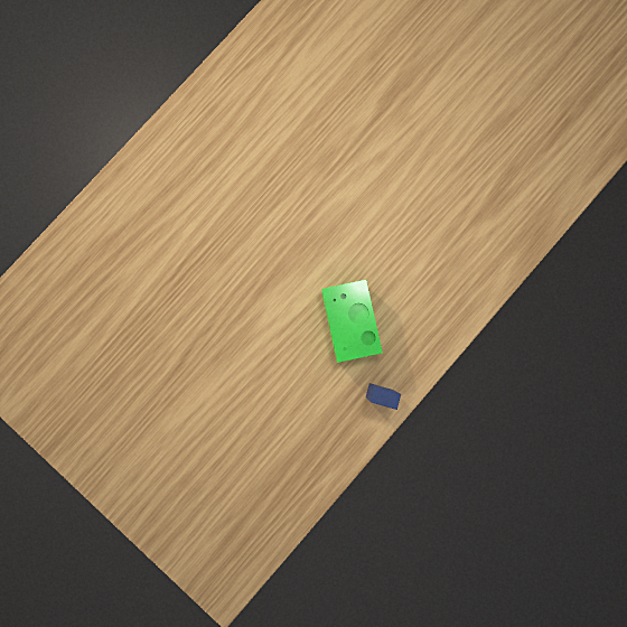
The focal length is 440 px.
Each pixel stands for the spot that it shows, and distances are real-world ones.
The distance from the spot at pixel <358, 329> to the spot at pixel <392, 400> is 12 centimetres.
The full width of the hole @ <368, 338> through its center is 2 centimetres.
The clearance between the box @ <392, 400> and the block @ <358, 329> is 4 centimetres.
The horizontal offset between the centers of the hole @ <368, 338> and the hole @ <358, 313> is 4 centimetres.
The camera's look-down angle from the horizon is 86 deg.
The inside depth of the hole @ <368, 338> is 1 centimetre.
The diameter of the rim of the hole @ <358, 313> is 3 centimetres.
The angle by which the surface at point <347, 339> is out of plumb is 90 deg.
